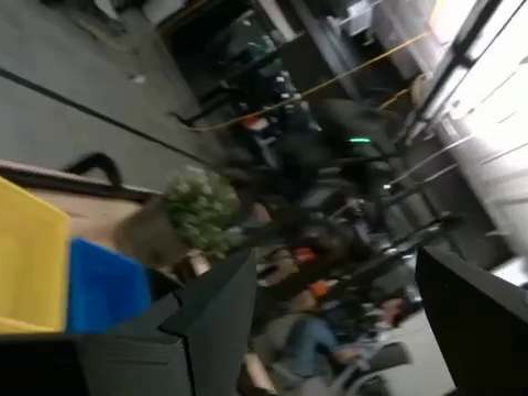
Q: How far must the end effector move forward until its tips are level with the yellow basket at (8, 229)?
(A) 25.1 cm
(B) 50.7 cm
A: (A) 25.1 cm
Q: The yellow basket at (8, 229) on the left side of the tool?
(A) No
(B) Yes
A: (B) Yes
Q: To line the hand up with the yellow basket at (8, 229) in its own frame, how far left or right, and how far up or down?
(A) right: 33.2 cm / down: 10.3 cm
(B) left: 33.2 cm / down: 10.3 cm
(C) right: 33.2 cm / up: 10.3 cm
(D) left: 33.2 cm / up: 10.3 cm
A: (B) left: 33.2 cm / down: 10.3 cm
